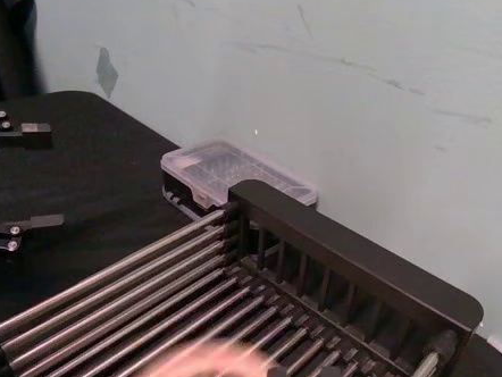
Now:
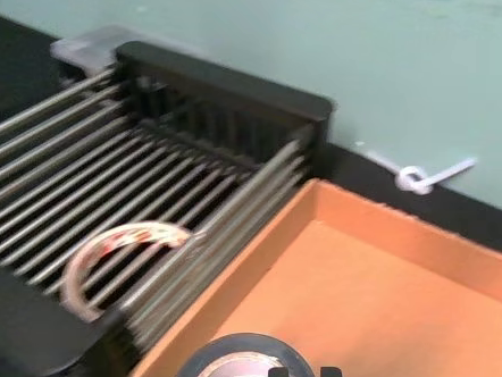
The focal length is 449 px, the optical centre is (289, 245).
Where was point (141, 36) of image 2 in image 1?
[250, 161]
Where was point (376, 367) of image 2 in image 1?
out of view
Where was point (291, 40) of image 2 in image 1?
[422, 203]
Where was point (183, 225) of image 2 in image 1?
out of view
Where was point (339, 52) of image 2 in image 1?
[479, 230]
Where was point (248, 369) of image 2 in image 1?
out of view
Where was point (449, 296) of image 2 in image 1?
out of view
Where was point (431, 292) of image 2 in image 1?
out of view
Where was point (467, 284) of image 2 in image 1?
out of view
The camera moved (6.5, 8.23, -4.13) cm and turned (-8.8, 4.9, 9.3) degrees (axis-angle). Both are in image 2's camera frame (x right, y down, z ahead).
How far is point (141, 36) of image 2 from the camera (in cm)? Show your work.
In image 1: (250, 161)
Lens distortion: small
Corrected for the turn = (250, 161) rotated by (8.8, -4.9, -9.3) degrees = (189, 97)
Parallax in y = 97 - 36 = 61 px
Pixels from centre = 97 - 245 = -148 px
Depth = (focal length * move down - pixels from centre * move ahead) / parallax = (449 * 8.23 - (-148) * (-4.13)) / 61 = (3695.27 - 611.24) / 61 = 3084.03 / 61 = 50.6 cm
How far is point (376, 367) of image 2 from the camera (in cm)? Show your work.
In image 1: out of view, so can't triangulate
Depth by eye ~ 27.8 cm
